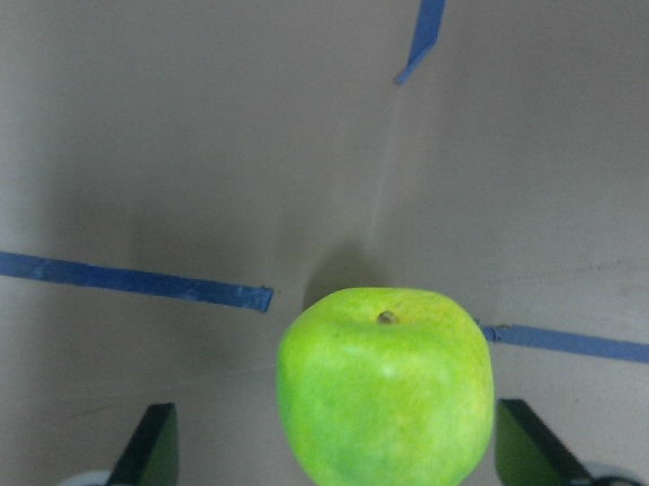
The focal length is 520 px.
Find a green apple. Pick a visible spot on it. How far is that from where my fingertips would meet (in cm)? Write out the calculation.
Where the fingertips would meet: at (332, 413), depth ≈ 16.0 cm
Green apple: at (385, 386), depth ≈ 16.0 cm
Ahead = object depth − fingertip depth = 16.0 − 16.0 = 0.0 cm
Right of the fingertips ≈ 1.6 cm
Down from the fingertips ≈ -0.8 cm
Total distance = √(ahead² + right² + down²) = √(0.0² + 1.6² + (-0.8)²) = 1.8 cm
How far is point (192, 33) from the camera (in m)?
0.199
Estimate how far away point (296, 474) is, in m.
0.244
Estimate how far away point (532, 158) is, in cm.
22.3
